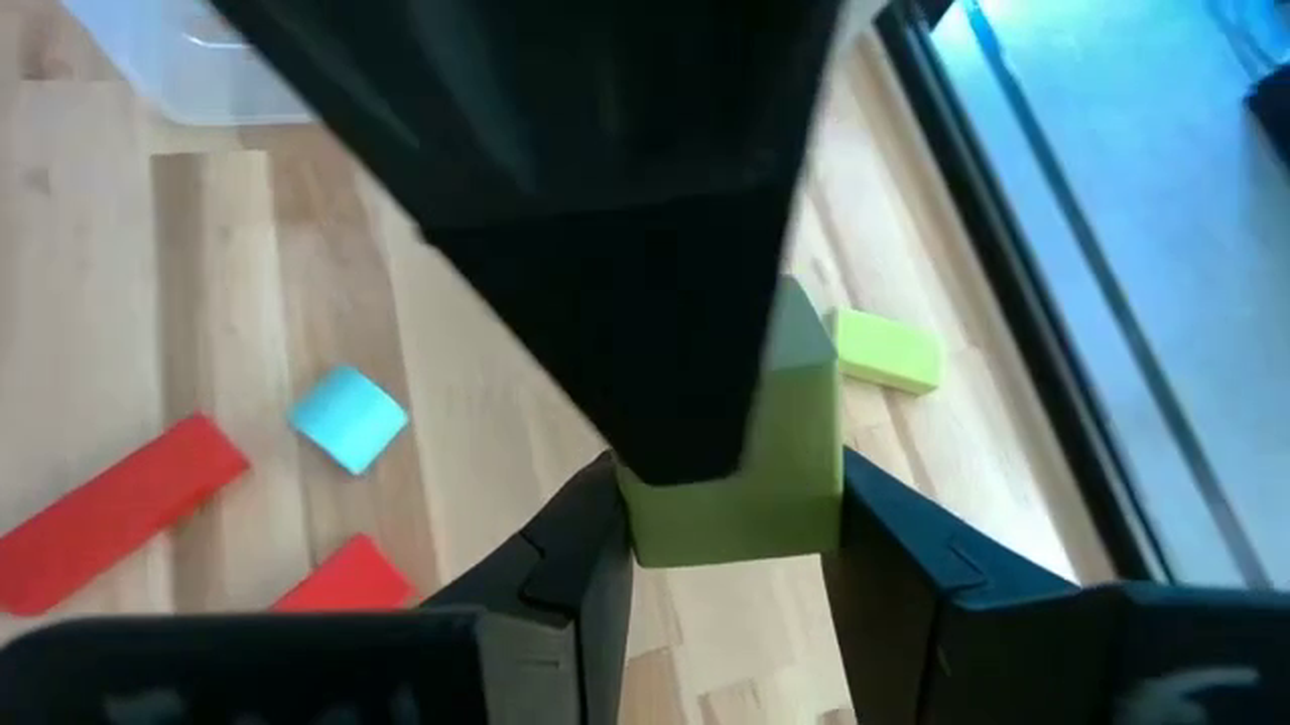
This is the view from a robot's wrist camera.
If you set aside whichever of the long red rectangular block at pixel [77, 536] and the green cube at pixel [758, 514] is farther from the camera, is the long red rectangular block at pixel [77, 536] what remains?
No
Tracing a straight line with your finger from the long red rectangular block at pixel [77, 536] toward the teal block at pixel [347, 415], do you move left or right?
Right
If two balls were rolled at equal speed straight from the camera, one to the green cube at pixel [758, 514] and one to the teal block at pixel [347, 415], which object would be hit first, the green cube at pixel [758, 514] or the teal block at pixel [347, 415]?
The green cube
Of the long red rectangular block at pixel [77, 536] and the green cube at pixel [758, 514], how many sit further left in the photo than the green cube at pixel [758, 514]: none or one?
One
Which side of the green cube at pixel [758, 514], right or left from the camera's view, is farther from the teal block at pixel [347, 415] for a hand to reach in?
Right
